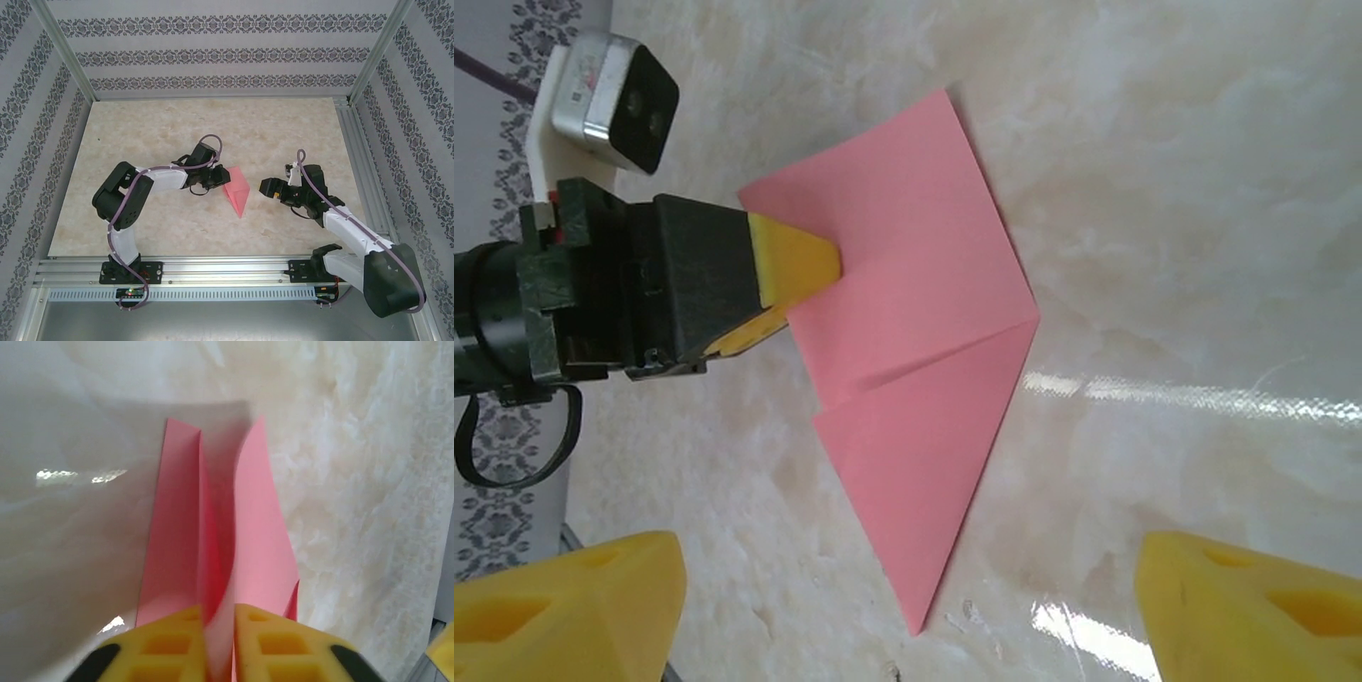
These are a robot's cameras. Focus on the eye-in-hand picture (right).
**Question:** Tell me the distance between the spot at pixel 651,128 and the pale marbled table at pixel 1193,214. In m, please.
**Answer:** 0.192

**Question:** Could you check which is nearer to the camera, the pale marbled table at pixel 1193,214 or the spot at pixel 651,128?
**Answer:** pale marbled table at pixel 1193,214

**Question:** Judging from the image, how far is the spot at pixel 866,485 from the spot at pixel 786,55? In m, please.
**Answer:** 0.254

